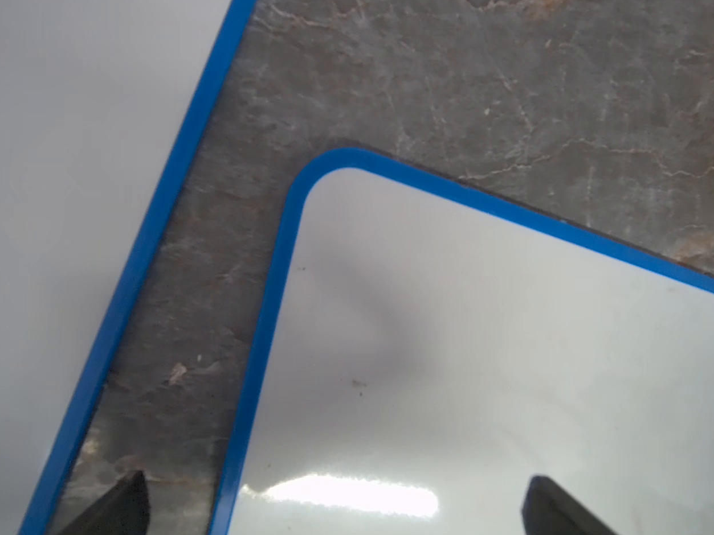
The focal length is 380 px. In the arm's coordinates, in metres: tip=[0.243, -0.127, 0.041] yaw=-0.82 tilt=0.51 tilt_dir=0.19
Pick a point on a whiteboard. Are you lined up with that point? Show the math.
Whiteboard: at (477, 350)
Going straight down, the gripper lands at: (299, 449)
Gap right in the picture ≈ 0.064 m
Gap up in the picture ≈ 0.026 m
Picture right, in the arm's axes = (cos(yaw), sin(yaw)) = (cos(-0.82), sin(-0.82)) = (0.682, -0.731)
Picture up, in the arm's axes = (-sin(yaw), cos(yaw)) = (0.731, 0.682)
Move = gap right · picture right + gap up · picture up = 0.064 · (0.682, -0.731) + 0.026 · (0.731, 0.682) = (0.063, -0.029) m
Goal = tip + move = (0.243, -0.127) + (0.063, -0.029) = (0.306, -0.156) m
Length of the move = √(0.063² + (-0.029)²) = 0.069 m
Lined up (within 0.02 m)? 0.069 ≥ 0.02, so no
